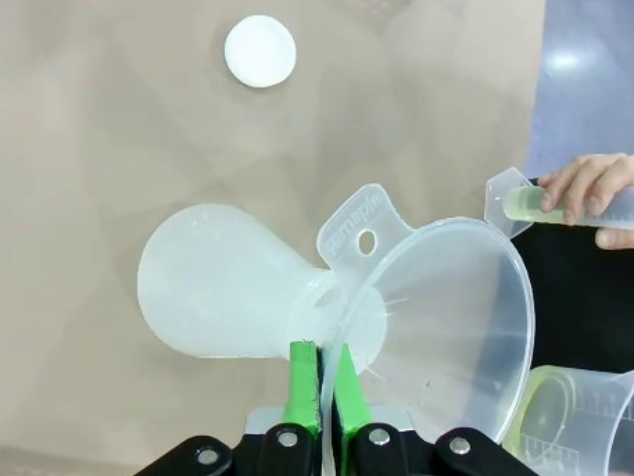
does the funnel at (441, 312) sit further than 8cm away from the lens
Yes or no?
yes
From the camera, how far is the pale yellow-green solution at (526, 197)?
It's 41.4cm away.
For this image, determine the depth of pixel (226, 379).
The camera is 35.9cm from pixel (226, 379).
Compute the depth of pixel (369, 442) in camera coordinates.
Approximately 10.0cm.
